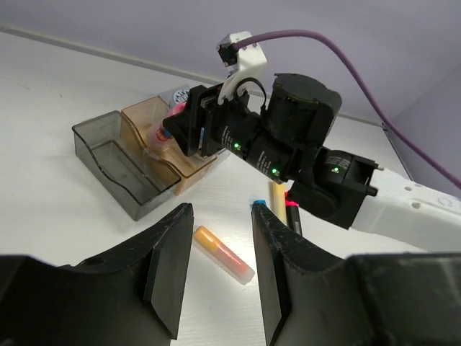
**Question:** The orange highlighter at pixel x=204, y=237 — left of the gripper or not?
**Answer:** yep

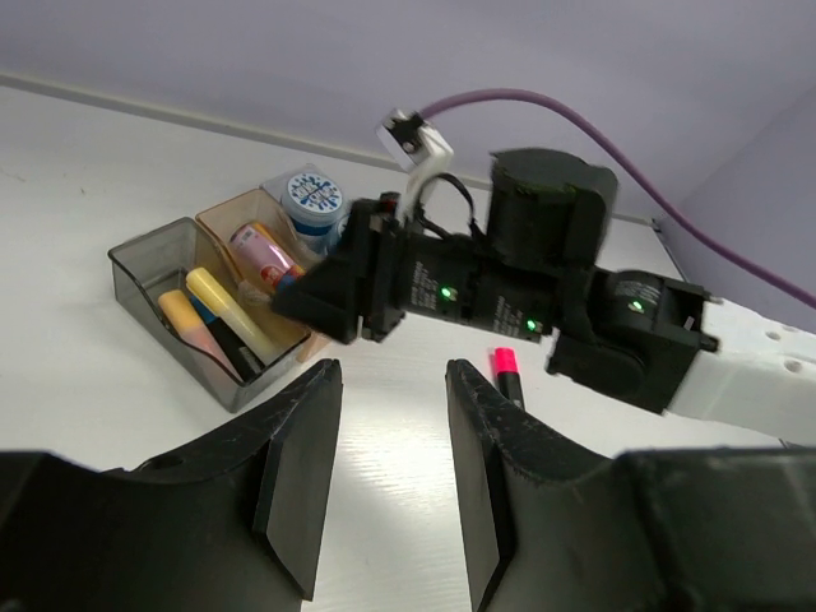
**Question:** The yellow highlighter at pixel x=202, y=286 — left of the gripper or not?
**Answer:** yep

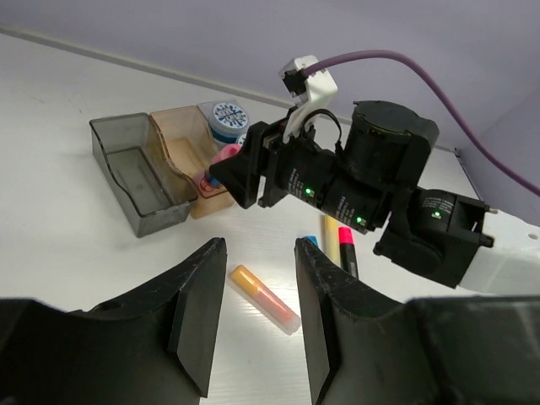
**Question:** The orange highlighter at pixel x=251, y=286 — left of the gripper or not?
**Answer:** yep

